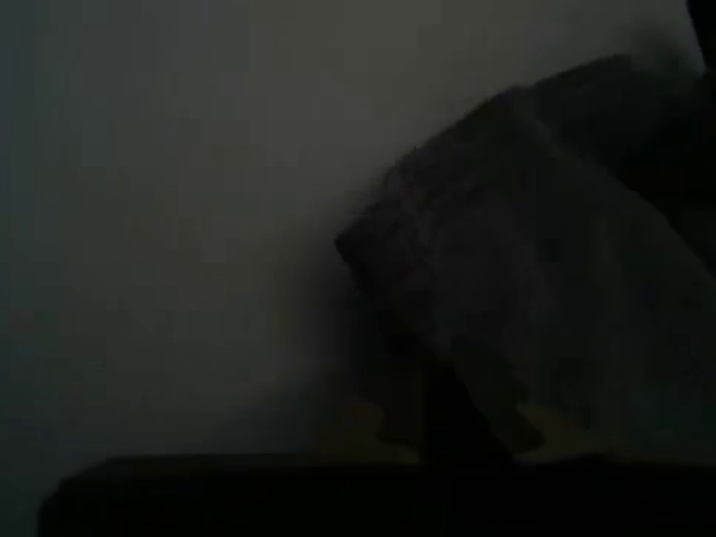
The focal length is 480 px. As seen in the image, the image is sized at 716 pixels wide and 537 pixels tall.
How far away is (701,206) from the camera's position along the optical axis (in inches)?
7.28

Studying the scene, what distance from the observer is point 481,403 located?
0.070 metres

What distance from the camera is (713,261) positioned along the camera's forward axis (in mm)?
180

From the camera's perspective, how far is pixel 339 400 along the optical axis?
9.4cm

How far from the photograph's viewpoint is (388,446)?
2.30 inches

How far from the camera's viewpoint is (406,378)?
8.1 cm

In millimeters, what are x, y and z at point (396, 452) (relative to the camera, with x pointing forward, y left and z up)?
(57, -5, -22)

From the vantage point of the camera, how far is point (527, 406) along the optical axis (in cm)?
6.9

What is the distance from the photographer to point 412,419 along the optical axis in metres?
0.066

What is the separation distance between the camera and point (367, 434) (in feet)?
0.201
